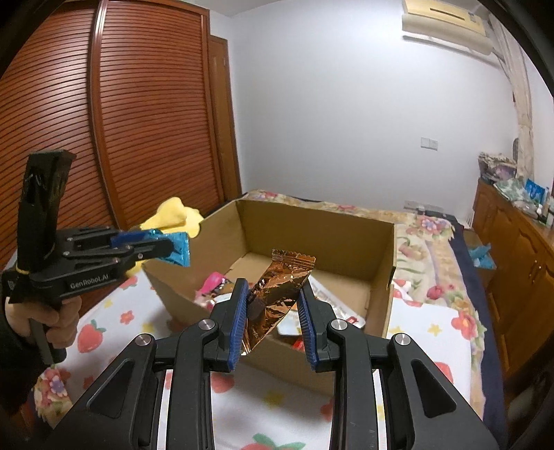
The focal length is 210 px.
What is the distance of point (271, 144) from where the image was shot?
2.058m

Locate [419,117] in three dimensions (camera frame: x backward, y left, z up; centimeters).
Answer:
(-128.5, -124.4, 94.2)

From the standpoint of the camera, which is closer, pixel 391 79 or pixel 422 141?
pixel 391 79

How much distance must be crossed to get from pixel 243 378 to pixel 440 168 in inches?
81.11

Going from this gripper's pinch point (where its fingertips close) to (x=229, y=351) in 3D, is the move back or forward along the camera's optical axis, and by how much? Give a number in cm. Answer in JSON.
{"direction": "back", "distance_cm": 6.3}

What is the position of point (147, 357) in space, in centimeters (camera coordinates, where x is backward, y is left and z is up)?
(-5.4, 4.2, -4.4)

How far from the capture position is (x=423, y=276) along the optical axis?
0.685 meters

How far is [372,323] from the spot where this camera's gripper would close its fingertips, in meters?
0.159

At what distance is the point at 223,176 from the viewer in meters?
1.323

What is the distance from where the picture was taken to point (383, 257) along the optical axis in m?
0.304

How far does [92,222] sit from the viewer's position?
64.9 cm

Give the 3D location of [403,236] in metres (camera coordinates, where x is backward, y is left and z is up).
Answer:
(-0.952, -0.681, -0.038)

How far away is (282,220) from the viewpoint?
0.389m

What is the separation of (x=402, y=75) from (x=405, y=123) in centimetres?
44.4

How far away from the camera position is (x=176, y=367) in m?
0.052

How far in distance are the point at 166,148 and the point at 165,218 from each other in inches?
16.61

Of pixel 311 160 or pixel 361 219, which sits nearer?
pixel 361 219

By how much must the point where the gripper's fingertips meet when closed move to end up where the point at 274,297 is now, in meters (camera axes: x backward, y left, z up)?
(0.021, 0.000, 0.001)

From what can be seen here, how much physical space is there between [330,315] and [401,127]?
1939 mm

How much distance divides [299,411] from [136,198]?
953 mm

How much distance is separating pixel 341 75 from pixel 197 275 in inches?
75.38

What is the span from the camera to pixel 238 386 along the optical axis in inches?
8.44

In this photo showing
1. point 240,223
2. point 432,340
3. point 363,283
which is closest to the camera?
point 432,340

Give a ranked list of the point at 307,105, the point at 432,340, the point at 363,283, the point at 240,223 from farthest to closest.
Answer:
the point at 307,105
the point at 240,223
the point at 363,283
the point at 432,340

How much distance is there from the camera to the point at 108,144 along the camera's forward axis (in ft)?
2.026

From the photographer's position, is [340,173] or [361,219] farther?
[340,173]

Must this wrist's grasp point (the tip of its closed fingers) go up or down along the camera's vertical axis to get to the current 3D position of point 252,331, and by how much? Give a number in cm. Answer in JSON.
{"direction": "down", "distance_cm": 1.9}
